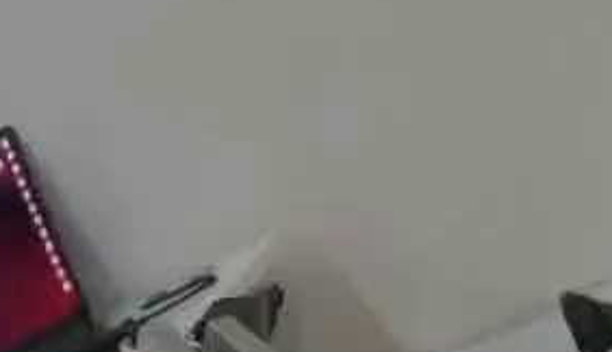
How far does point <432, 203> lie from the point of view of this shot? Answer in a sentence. That's 72.9 cm.
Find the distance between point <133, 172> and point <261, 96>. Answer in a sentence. That's roughly 18.5 cm.
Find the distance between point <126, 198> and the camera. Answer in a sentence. The camera is 84.9 cm from point <126, 198>.
